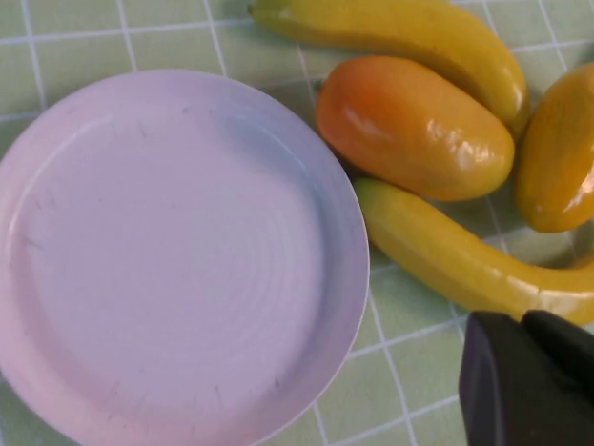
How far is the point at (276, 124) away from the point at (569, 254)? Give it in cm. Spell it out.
twenty centimetres

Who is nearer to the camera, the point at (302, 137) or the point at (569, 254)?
the point at (302, 137)

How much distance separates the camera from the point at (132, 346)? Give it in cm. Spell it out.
twenty-eight centimetres

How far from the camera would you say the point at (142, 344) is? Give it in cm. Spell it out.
twenty-eight centimetres

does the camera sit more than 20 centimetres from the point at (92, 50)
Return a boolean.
true

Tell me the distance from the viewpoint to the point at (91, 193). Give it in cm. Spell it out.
twenty-nine centimetres

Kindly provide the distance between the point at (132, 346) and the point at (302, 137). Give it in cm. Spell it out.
fourteen centimetres

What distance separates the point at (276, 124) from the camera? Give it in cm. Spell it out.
thirty-one centimetres

